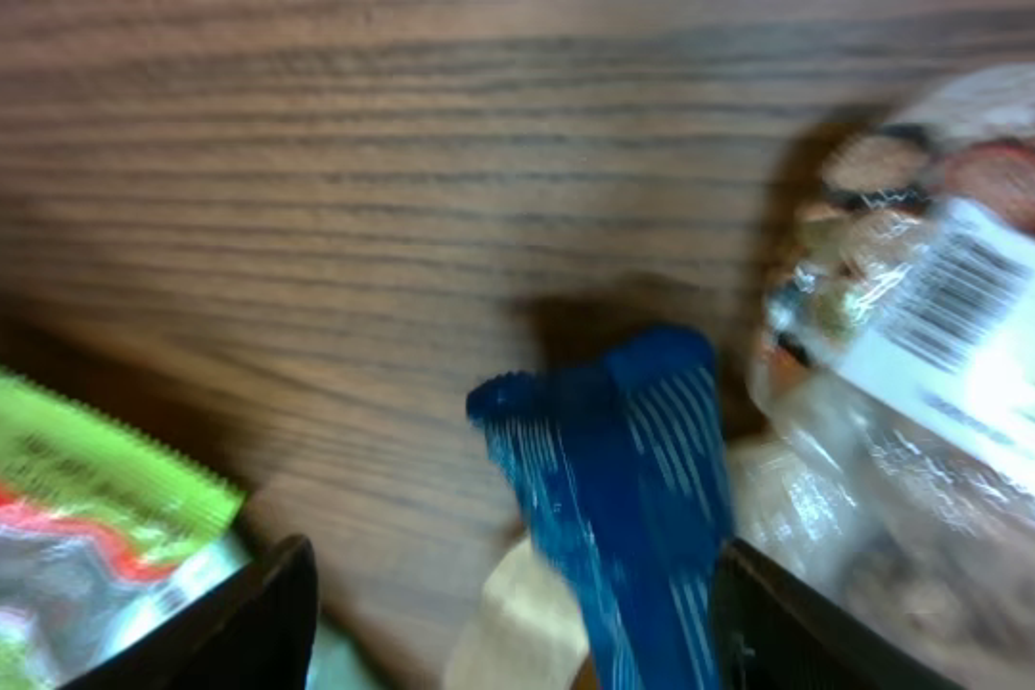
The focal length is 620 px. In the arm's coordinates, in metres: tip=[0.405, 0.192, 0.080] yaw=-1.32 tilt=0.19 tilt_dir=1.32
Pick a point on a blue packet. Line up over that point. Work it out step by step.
Blue packet: pixel (602, 428)
Going straight down, the gripper lands at: (545, 430)
Offset right in the image ≈ 0.012 m
Offset up in the image ≈ 0.000 m
Image right, in the arm's axes = (cos(yaw), sin(yaw)) = (cos(-1.32), sin(-1.32)) = (0.248, -0.969)
Image up, in the arm's axes = (-sin(yaw), cos(yaw)) = (0.969, 0.248)
Move = offset right × image right + offset up × image up = 0.012 × (0.248, -0.969) + 0.000 × (0.969, 0.248) = (0.003, -0.012) m
Target = tip + move = (0.405, 0.192) + (0.003, -0.012) = (0.408, 0.180) m
Distance to move = √(0.003² + (-0.012)²) = 0.012 m
Already lined up (within 0.02 m)? 0.012 < 0.02, so yes
